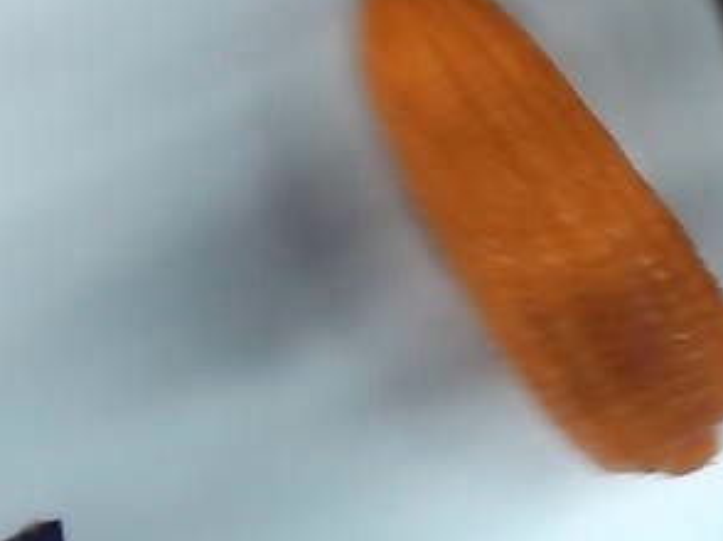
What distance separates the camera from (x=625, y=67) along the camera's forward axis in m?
0.266

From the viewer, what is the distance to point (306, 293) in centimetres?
26.9

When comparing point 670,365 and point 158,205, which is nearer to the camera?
point 670,365

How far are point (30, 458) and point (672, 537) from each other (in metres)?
0.155

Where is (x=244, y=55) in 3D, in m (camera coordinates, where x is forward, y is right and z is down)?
(0.278, -0.028, -0.052)

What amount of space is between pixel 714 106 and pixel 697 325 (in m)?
0.070

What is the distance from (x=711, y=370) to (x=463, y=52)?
8.3 centimetres

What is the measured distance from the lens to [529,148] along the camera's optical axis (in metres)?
0.224

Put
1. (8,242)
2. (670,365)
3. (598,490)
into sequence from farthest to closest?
(8,242) → (598,490) → (670,365)

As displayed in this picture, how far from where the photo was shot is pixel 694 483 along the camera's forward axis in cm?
25.8

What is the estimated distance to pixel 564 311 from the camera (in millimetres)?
217

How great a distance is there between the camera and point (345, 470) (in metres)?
0.265

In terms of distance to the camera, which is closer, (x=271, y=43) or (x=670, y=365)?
(x=670, y=365)

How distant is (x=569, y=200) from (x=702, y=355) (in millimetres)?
41

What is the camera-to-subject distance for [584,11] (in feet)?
0.882

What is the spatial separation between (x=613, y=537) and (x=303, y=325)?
3.52 inches

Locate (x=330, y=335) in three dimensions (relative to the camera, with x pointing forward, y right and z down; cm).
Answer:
(26.8, -0.7, 1.6)

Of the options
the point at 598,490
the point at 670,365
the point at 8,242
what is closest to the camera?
the point at 670,365

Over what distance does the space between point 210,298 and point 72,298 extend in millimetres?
34

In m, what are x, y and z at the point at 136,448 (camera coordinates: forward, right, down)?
(0.272, -0.054, 0.043)

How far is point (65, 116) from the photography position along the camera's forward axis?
283 millimetres

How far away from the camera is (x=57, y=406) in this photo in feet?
0.901
